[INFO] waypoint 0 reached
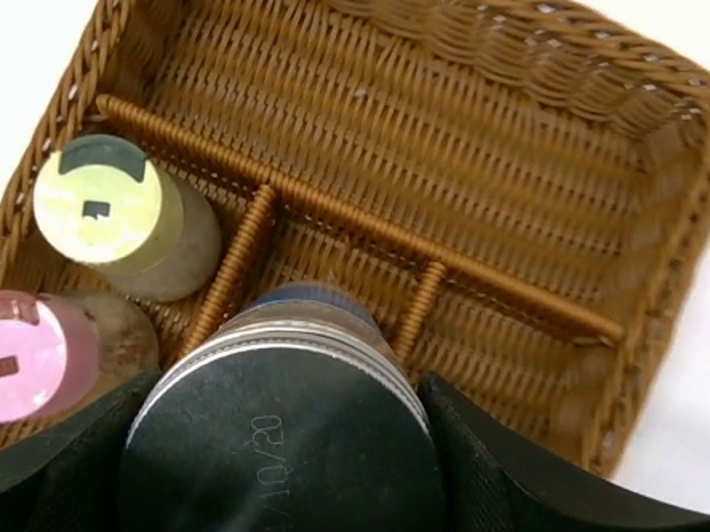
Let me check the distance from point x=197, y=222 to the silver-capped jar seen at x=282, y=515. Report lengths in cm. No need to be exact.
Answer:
20cm
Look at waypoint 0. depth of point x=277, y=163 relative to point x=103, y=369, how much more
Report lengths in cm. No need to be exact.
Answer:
10cm
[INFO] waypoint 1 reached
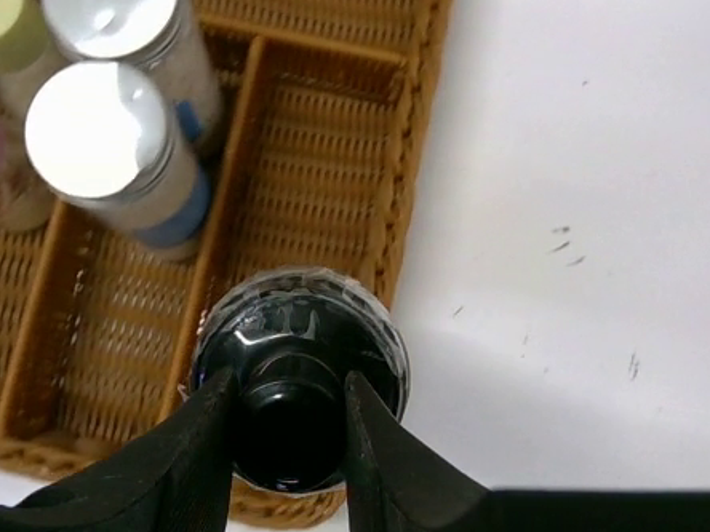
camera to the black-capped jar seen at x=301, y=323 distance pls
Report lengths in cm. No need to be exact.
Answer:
16cm
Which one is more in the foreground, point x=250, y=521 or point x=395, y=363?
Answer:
Point x=395, y=363
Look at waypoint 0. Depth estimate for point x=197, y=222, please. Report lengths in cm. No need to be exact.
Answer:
28cm
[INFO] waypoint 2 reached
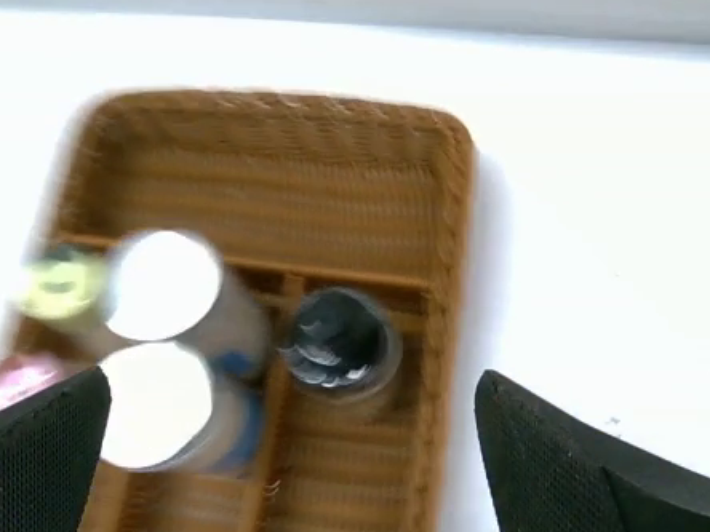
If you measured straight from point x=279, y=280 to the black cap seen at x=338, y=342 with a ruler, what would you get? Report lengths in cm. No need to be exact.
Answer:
12cm
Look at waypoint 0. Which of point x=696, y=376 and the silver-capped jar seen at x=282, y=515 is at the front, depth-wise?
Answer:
The silver-capped jar seen at x=282, y=515
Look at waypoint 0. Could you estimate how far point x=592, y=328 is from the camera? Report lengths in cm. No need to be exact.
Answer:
28cm
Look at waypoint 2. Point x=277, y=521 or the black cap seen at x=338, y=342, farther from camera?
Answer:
Point x=277, y=521
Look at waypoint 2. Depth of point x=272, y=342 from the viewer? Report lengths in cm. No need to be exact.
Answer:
42cm
